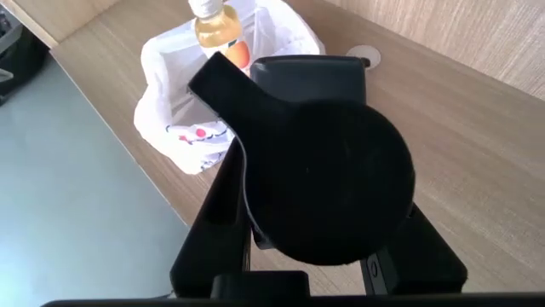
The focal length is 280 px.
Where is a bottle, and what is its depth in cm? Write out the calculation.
Location: (218, 28)
Opposite edges: (200, 41), (241, 28)
Span in pixels = sqrt((241 - 200)^2 + (41 - 28)^2) = 43 px
Physical span ≈ 5.9 cm
Distance from the camera = focal length * physical span / span in pixels = 280 * 5.9 / 43 = 38.4 cm
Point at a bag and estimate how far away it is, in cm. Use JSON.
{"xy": [203, 144], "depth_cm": 39.6}
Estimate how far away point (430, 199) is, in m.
0.359
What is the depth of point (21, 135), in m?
1.534
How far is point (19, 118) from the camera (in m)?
1.601
